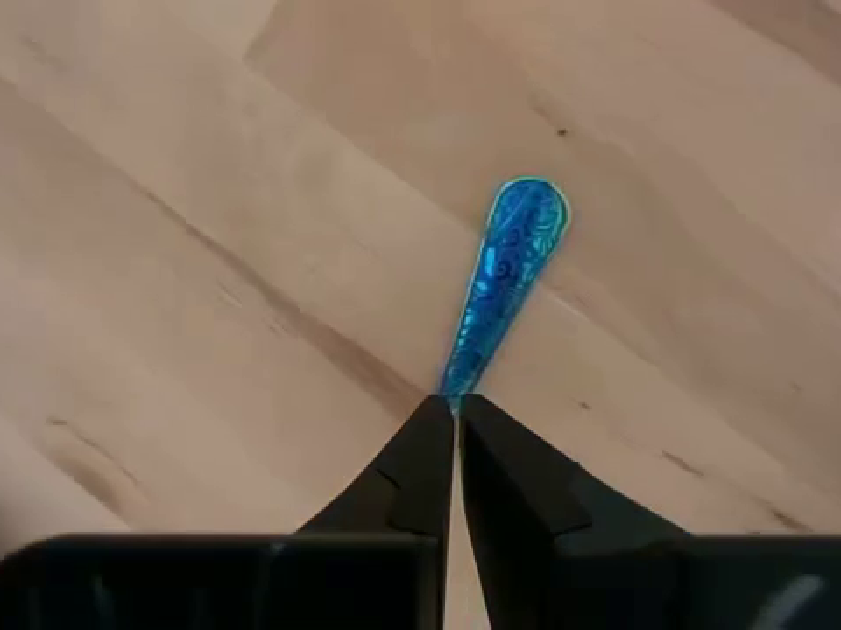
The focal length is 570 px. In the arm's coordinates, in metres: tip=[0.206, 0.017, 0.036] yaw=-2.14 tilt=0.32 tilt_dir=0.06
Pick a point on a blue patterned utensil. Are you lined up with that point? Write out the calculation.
Blue patterned utensil: pixel (528, 217)
Going straight down, the gripper lands at: (477, 367)
Offset right in the picture ≈ 0.012 m
Offset up in the picture ≈ 0.040 m
Picture right, in the arm's axes = (cos(yaw), sin(yaw)) = (cos(-2.14), sin(-2.14)) = (-0.539, -0.842)
Picture up, in the arm's axes = (-sin(yaw), cos(yaw)) = (0.842, -0.539)
Move = offset right · picture right + offset up · picture up = 0.012 · (-0.539, -0.842) + 0.040 · (0.842, -0.539) = (0.027, -0.032) m
Target = tip + move = (0.206, 0.017) + (0.027, -0.032) = (0.233, -0.015) m
Distance to move = √(0.027² + (-0.032)²) = 0.042 m
Lined up (within 0.02 m)? 0.042 ≥ 0.02, so no
